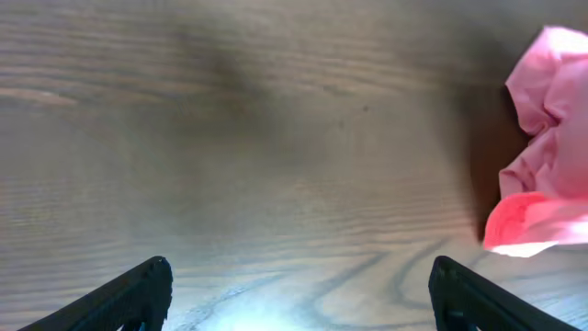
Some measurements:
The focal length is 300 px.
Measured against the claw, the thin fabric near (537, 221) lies right.
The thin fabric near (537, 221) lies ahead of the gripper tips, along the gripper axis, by 17.7 centimeters.
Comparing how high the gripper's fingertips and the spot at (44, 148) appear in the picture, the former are lower.
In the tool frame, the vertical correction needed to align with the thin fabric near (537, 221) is 11.1 centimeters down.
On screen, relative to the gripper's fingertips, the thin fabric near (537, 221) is higher.
